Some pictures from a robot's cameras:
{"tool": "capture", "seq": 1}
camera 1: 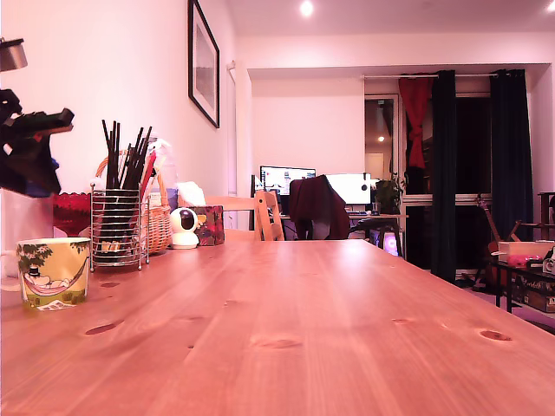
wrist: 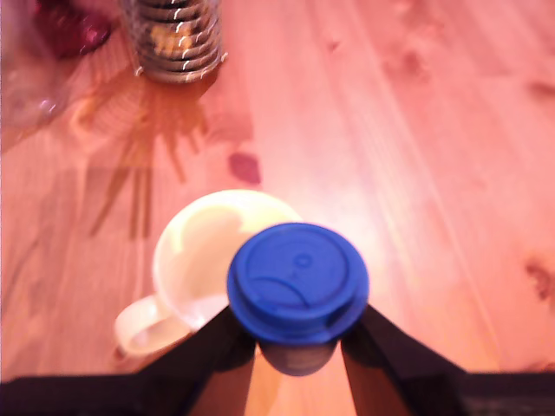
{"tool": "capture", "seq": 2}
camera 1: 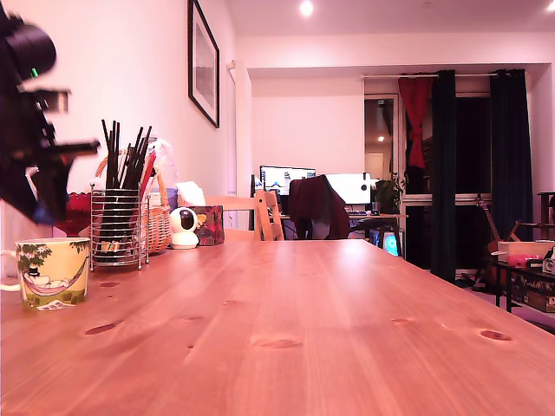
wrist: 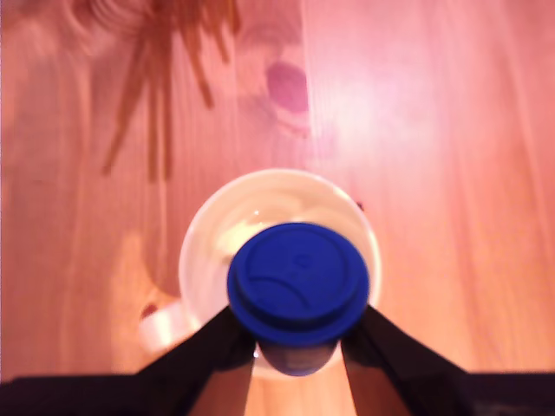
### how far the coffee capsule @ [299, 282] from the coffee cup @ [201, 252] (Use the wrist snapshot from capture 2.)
Somewhere around 8.6cm.

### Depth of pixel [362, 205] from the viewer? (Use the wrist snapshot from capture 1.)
That's 31.8cm.

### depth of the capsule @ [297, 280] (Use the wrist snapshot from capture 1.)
Somewhere near 9.3cm.

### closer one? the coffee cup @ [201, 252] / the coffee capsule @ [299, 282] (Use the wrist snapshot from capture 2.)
It looks like the coffee capsule is nearer.

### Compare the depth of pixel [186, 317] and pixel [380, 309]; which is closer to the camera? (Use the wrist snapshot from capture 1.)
Pixel [186, 317] is closest.

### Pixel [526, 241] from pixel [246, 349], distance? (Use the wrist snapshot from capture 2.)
They're about 21.4cm apart.

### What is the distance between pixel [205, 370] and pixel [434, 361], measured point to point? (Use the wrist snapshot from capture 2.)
The distance is about 4.7cm.

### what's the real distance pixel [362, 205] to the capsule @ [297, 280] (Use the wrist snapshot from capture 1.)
About 23.5cm.

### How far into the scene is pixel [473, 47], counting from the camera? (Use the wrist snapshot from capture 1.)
43.4cm, roughly.

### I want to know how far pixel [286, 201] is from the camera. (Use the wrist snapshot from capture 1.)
About 31.6cm from the camera.

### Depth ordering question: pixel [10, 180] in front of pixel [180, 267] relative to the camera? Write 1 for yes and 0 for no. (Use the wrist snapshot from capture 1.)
0

